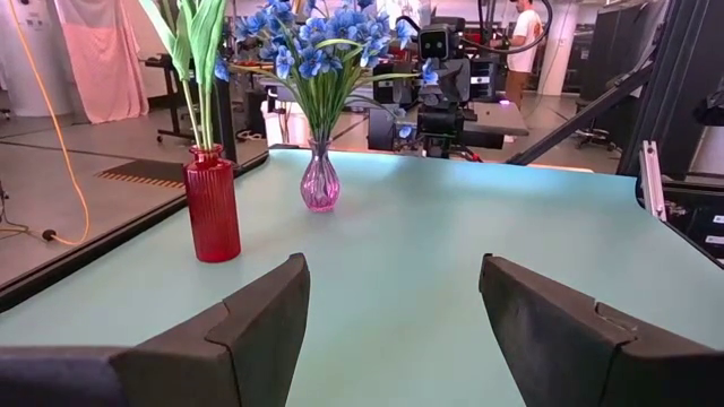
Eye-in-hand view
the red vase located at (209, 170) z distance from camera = 15.5 inches
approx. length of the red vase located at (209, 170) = 5.1 inches
